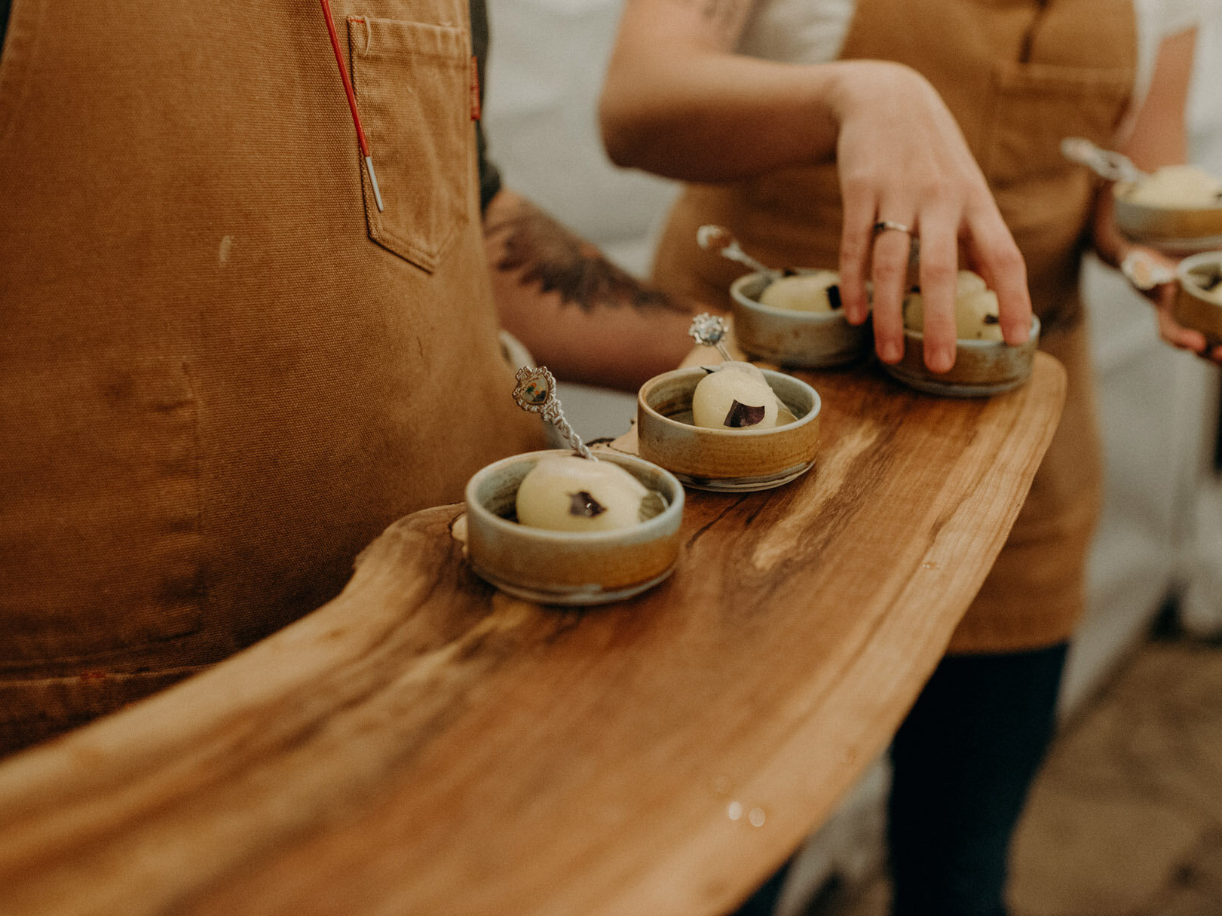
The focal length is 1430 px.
Q1. Let me know whether the small stoneware bowl near [568, 550] is farther from the camera than 100 cm. Return JSON.
A1. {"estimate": false}

Q2. How far off is the apron pocket near [414, 133] from whoever took this picture? I need it in centimetres. Return JSON.
A2. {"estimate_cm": 70.8}

Q3. i need the depth for the point at [755, 552]
I need it in centimetres. Return JSON.
A3. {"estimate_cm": 62.2}

Q4. What's the distance to the decorative silver spoon near [547, 405] from the camera position? I need it in centimetres. Return JSON.
A4. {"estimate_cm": 65.0}

Q5. Measure the decorative silver spoon near [547, 405] to the apron pocket near [414, 133], straight line. I need it in centimetres. Return JSON.
A5. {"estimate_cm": 16.4}

